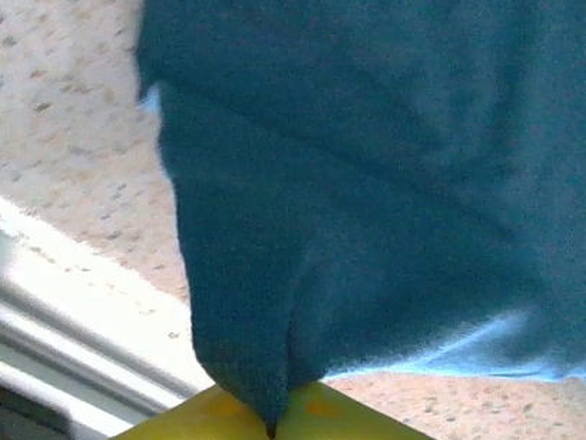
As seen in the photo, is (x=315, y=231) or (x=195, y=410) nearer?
(x=195, y=410)

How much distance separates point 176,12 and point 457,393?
0.741 feet

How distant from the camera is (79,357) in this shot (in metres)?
0.222

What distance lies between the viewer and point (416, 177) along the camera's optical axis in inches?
8.78

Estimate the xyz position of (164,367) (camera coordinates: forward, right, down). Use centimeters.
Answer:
(23.3, -5.4, 6.2)

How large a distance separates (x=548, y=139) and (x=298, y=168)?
0.112 metres

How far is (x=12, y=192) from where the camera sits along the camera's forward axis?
7.56 inches

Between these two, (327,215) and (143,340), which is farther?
(143,340)

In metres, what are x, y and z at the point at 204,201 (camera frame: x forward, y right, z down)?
(0.186, -0.030, -0.006)

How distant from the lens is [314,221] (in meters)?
0.195

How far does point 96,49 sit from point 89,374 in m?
0.129

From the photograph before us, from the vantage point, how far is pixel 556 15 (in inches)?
8.78

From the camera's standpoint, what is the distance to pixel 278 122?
202mm

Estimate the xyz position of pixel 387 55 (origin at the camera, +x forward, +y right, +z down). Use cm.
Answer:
(21.0, 3.5, -6.2)

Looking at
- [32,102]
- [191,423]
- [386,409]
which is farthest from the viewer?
[386,409]

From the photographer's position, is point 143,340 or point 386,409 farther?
point 386,409

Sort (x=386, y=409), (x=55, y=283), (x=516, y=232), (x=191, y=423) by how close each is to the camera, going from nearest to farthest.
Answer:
(x=191, y=423)
(x=55, y=283)
(x=516, y=232)
(x=386, y=409)

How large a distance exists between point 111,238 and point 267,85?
8.2 cm

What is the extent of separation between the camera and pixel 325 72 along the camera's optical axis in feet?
0.671

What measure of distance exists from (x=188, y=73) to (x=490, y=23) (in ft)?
0.391

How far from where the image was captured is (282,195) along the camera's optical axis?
193 mm

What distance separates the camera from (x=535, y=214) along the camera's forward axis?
245 millimetres

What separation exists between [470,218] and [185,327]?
0.126m
